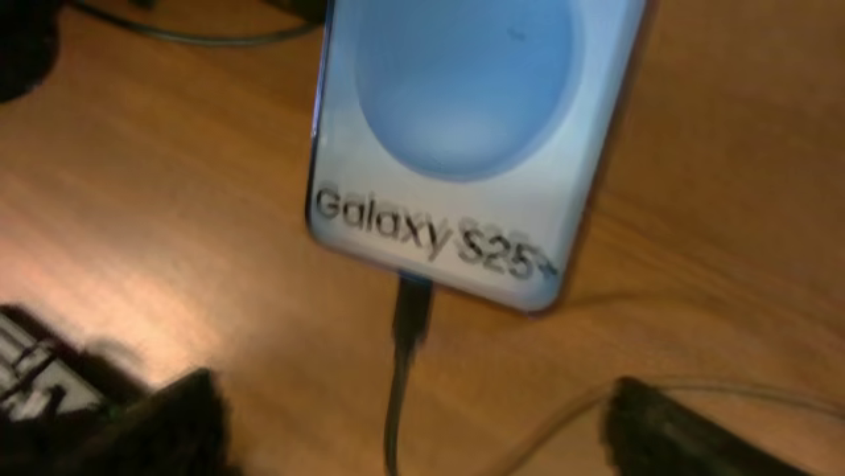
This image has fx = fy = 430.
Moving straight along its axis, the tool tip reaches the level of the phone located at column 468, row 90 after 3.5 centimetres.
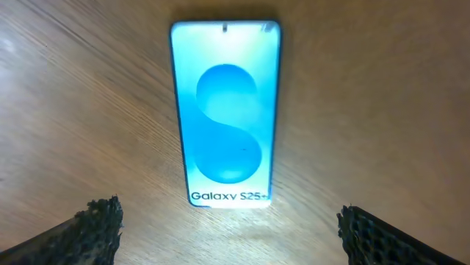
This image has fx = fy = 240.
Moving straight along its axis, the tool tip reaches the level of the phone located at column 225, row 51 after 9.9 centimetres.
